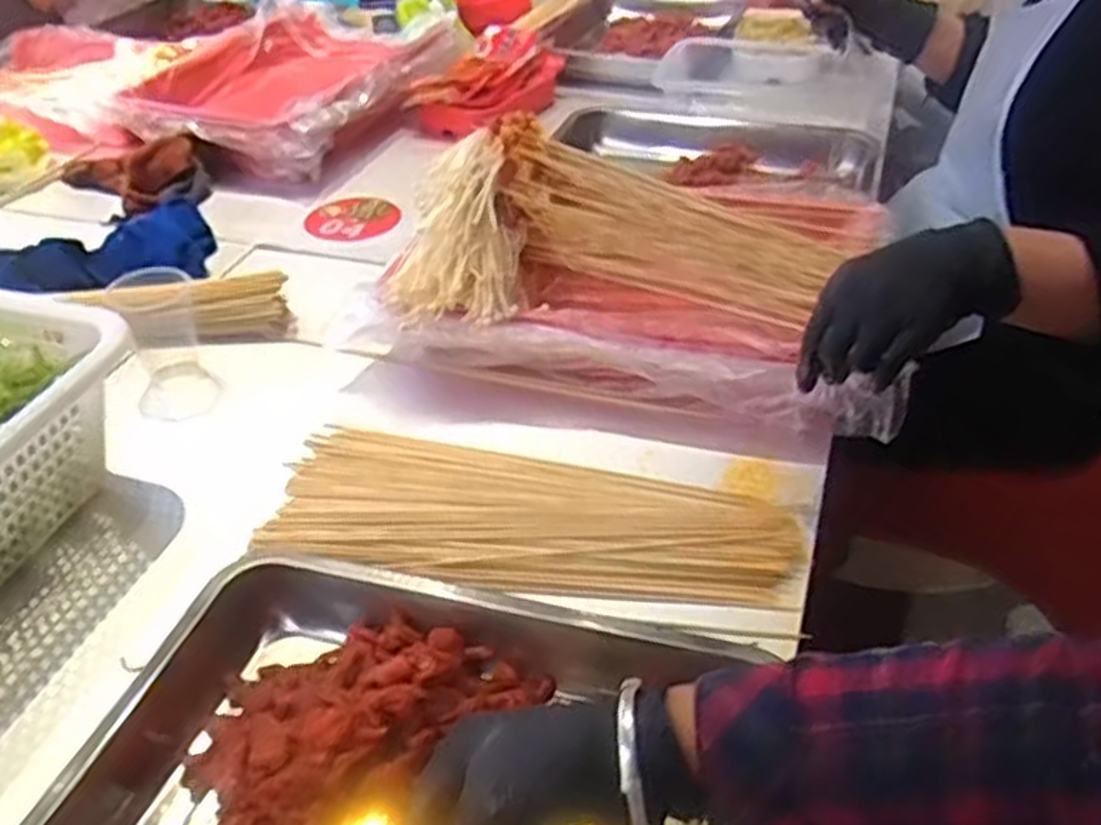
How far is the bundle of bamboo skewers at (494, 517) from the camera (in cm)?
65.7
